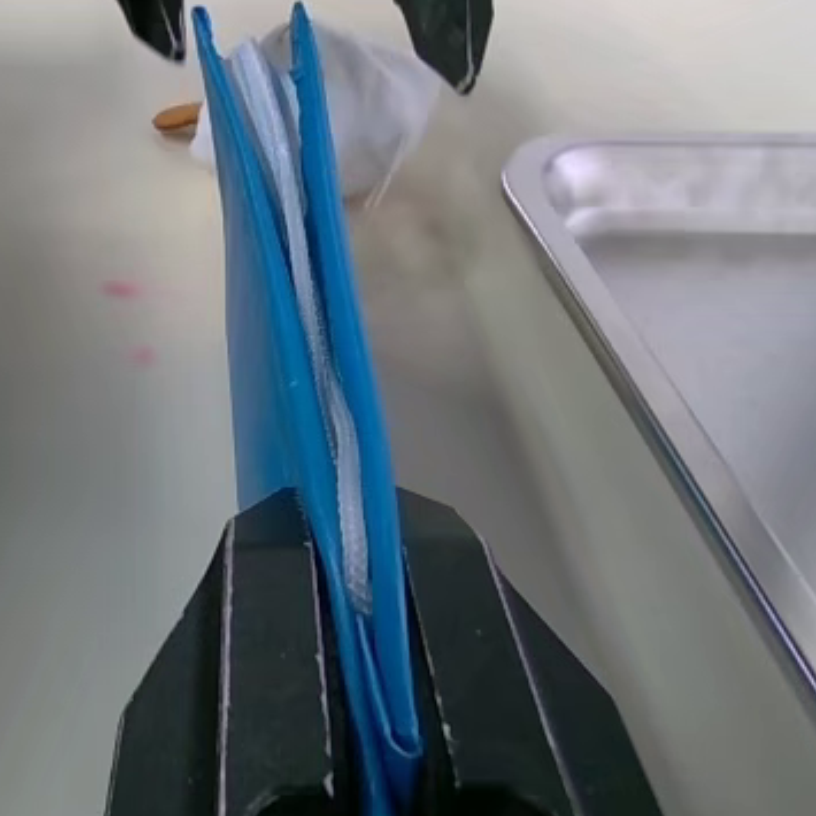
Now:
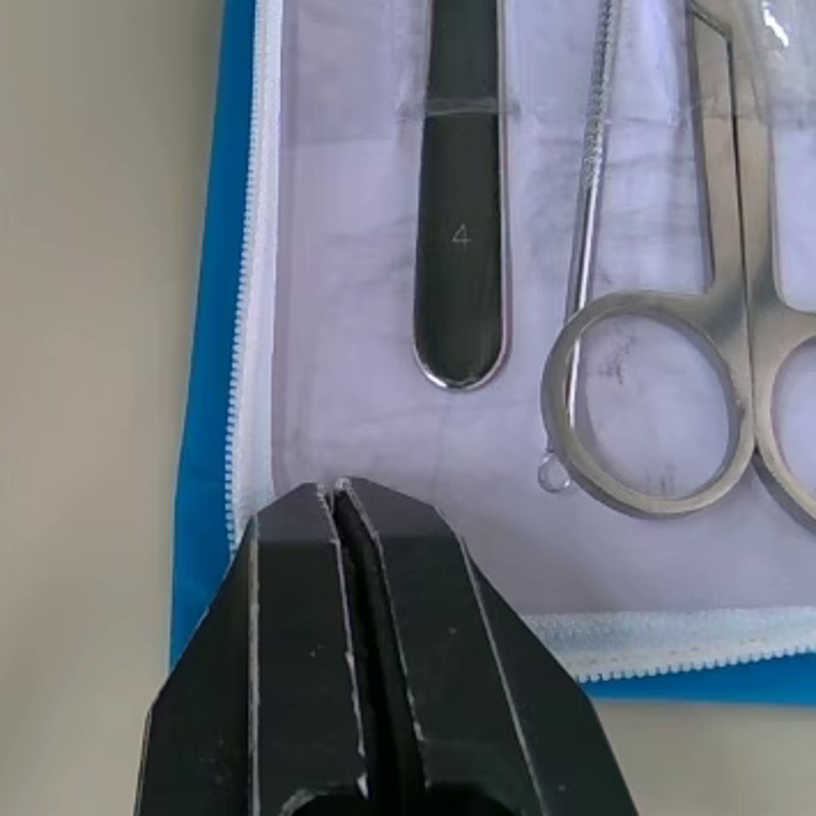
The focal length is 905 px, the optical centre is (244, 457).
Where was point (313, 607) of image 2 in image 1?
on the gripper
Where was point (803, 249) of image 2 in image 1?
hidden
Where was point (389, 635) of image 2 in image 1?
on the gripper
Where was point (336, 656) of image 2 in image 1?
on the gripper
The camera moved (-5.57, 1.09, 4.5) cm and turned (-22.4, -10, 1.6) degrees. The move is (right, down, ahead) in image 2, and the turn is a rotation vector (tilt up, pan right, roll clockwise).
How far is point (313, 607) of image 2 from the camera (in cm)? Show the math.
Match in image 1: it moves with the camera, so can't triangulate
Depth ~ 6.9 cm
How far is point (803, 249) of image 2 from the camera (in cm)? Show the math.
Match in image 1: hidden, so can't triangulate
Depth ~ 10.7 cm
